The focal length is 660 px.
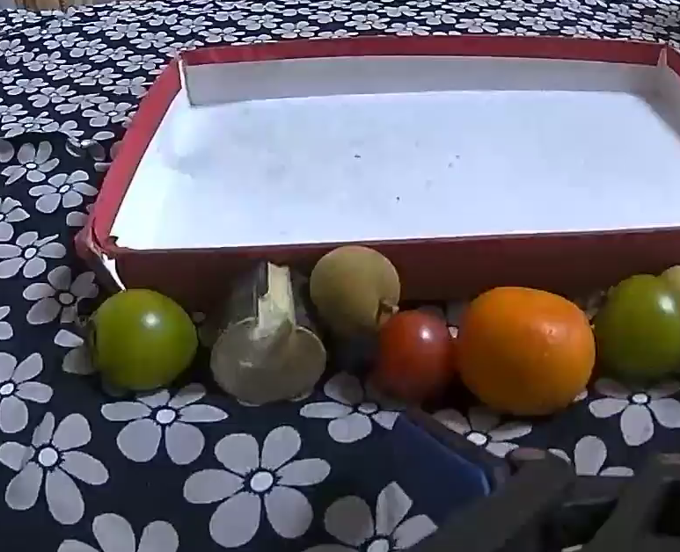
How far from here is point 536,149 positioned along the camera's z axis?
32.8cm

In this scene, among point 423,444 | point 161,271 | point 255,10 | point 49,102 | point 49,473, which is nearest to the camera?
point 423,444

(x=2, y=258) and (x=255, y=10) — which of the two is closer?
(x=2, y=258)

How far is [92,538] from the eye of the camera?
151mm

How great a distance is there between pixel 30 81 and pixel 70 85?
0.150 feet

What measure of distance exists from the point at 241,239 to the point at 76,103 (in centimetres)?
21.6

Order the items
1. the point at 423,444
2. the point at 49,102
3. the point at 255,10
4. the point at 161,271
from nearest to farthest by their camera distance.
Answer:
the point at 423,444
the point at 161,271
the point at 49,102
the point at 255,10

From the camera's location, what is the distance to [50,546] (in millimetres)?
147

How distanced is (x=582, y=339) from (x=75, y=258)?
200mm

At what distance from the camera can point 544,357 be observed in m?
0.181

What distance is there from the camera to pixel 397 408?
197 millimetres

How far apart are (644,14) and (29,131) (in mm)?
585

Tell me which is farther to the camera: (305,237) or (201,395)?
(305,237)

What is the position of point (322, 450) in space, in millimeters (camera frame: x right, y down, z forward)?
(-4, 49, 180)

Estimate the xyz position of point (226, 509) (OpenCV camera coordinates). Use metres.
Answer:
(-0.028, 0.061, 0.163)

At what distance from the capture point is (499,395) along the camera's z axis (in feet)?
0.608

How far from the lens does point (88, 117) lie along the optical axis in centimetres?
38.6

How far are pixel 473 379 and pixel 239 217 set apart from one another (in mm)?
139

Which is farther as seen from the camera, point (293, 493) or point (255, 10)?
point (255, 10)

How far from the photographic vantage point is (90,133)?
36.6 centimetres

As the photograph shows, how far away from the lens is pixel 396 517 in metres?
0.161

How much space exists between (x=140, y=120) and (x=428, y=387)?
191 mm

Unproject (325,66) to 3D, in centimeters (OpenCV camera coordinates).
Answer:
(-0.5, -12.1, 36.9)
